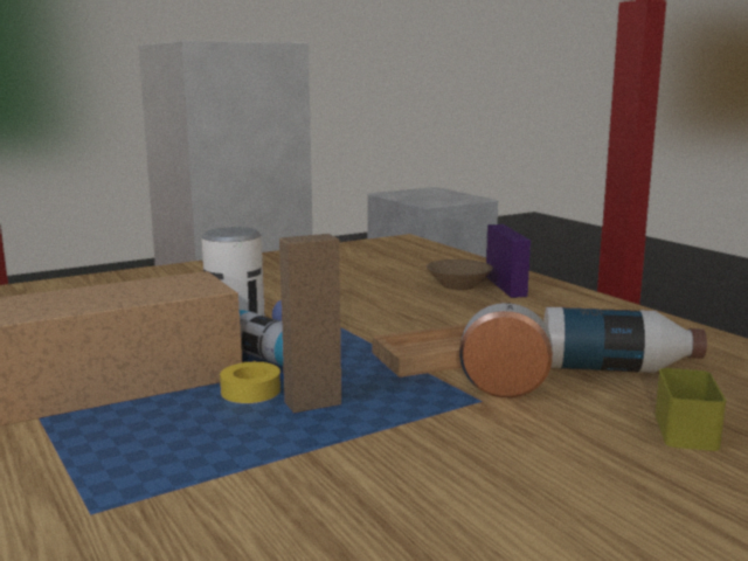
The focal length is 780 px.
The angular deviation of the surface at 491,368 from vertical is 0 degrees.
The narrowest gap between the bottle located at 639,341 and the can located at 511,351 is 3.1 cm.
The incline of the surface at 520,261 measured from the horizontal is 90 degrees.
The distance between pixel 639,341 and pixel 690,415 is 14.5 cm.
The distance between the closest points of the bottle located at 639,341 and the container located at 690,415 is 7.2 cm.
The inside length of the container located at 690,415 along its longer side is 6.7 cm.
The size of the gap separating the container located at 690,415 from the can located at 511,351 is 9.2 cm.
